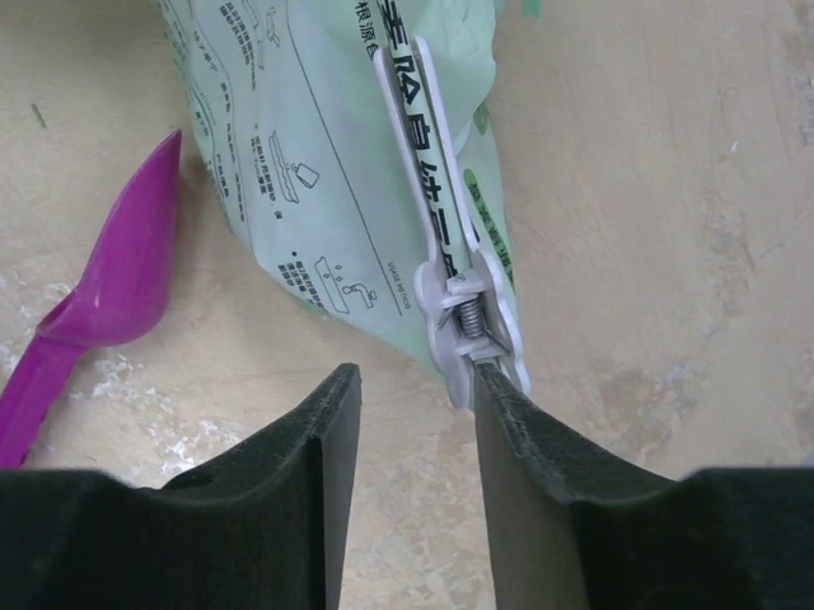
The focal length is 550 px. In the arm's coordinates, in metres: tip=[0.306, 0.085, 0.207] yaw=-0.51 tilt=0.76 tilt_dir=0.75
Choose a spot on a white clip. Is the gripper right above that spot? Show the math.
White clip: pixel (473, 285)
Going straight down, the gripper lands at: (369, 324)
Offset right in the picture ≈ 0.016 m
Offset up in the picture ≈ 0.023 m
Picture right, in the arm's axes = (cos(yaw), sin(yaw)) = (cos(-0.51), sin(-0.51)) = (0.873, -0.488)
Picture up, in the arm's axes = (-sin(yaw), cos(yaw)) = (0.488, 0.873)
Move = offset right * picture right + offset up * picture up = 0.016 * (0.873, -0.488) + 0.023 * (0.488, 0.873) = (0.025, 0.012) m
New position = tip + move = (0.306, 0.085) + (0.025, 0.012) = (0.331, 0.097) m
Distance to move = sqrt(0.025^2 + 0.012^2) = 0.028 m
Lined up (within 0.02 m)? 0.028 >= 0.02, so no
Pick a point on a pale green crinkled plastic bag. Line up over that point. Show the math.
Pale green crinkled plastic bag: pixel (294, 134)
Going straight down, the gripper lands at: (369, 324)
Offset right in the picture ≈ -0.026 m
Offset up in the picture ≈ 0.068 m
Picture right, in the arm's axes = (cos(yaw), sin(yaw)) = (cos(-0.51), sin(-0.51)) = (0.873, -0.488)
Picture up, in the arm's axes = (-sin(yaw), cos(yaw)) = (0.488, 0.873)
Move = offset right * picture right + offset up * picture up = -0.026 * (0.873, -0.488) + 0.068 * (0.488, 0.873) = (0.010, 0.072) m
New position = tip + move = (0.306, 0.085) + (0.010, 0.072) = (0.316, 0.157) m
Distance to move = sqrt(0.010^2 + 0.072^2) = 0.073 m
Lined up before the move (within 0.02 m)? 0.073 >= 0.02, so no
